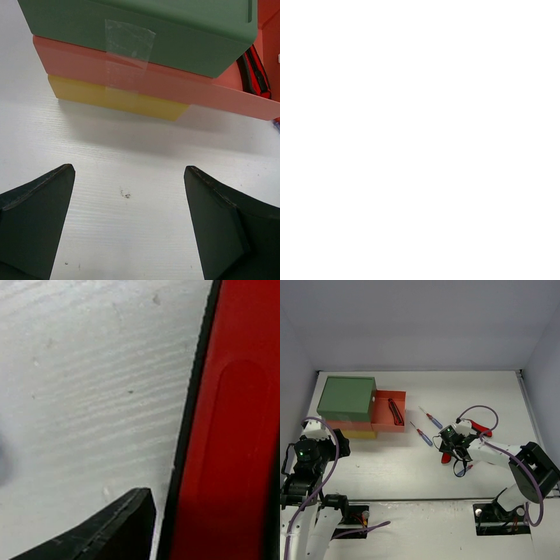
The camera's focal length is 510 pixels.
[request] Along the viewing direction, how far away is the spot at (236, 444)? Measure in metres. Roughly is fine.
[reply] 0.13 meters
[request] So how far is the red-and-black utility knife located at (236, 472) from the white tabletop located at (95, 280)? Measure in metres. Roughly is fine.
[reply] 0.07 meters
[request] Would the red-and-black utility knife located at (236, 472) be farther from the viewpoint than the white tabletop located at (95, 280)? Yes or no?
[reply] No
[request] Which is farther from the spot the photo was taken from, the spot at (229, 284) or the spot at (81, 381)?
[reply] The spot at (81, 381)
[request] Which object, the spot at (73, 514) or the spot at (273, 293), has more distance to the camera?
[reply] The spot at (73, 514)
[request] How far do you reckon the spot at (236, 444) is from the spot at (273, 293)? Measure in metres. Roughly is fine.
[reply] 0.04 meters
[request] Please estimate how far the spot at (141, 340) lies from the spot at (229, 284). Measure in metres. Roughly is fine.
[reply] 0.04 meters
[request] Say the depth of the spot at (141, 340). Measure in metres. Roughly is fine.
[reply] 0.15 meters
